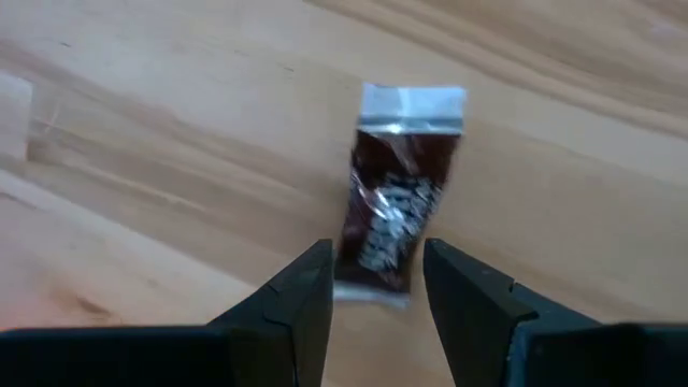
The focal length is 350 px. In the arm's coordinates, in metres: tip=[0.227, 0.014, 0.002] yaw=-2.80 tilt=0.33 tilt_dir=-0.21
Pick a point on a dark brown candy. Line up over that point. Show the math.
Dark brown candy: at (395, 215)
Where the gripper would land: (386, 249)
Error right in the picture: about 0.003 m
Error up in the picture: about 0.012 m
Picture right, in the arm's axes = (cos(yaw), sin(yaw)) = (cos(-2.80), sin(-2.80)) = (-0.942, -0.335)
Picture up, in the arm's axes = (-sin(yaw), cos(yaw)) = (0.335, -0.942)
Move = error right * picture right + error up * picture up = 0.003 * (-0.942, -0.335) + 0.012 * (0.335, -0.942) = (0.001, -0.012) m
Goal = tip + move = (0.227, 0.014) + (0.001, -0.012) = (0.228, 0.002) m
Distance to move = sqrt(0.001^2 + (-0.012)^2) = 0.012 m
Lined up already (within 0.02 m)? 0.012 < 0.02, so yes
